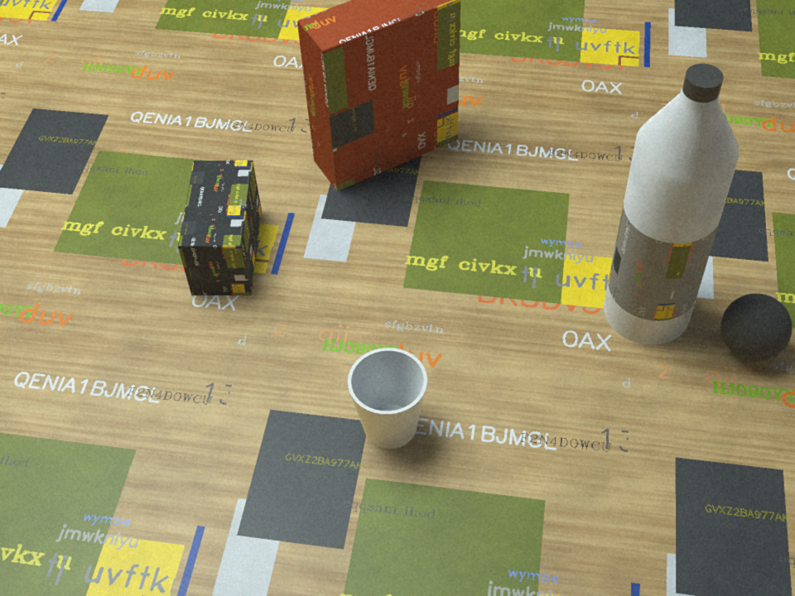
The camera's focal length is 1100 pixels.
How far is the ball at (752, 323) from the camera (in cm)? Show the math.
Actual size ≈ 6.5 cm
Edge pixels: (731, 302), (780, 351)
Size in pixels = √((780 − 731)² + (351 − 302)²) = 69 px
Depth = focal length × actual size ÷ size in pixels = 1100 × 6.5 ÷ 69 = 103.6 cm
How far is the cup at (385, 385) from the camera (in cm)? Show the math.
Actual size ≈ 9.0 cm
Edge pixels: (372, 442), (395, 348)
Size in pixels = √((395 − 372)² + (442 − 348)²) = 97 px
Depth = focal length × actual size ÷ size in pixels = 1100 × 9.0 ÷ 97 = 102.1 cm
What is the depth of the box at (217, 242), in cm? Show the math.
Actual size ≈ 14.4 cm
Edge pixels: (211, 295), (228, 161)
Size in pixels = √((228 − 211)² + (295 − 161)²) = 135 px
Depth = focal length × actual size ÷ size in pixels = 1100 × 14.4 ÷ 135 = 117.3 cm
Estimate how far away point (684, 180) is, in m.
0.923
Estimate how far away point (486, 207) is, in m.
1.228
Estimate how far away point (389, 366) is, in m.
1.028
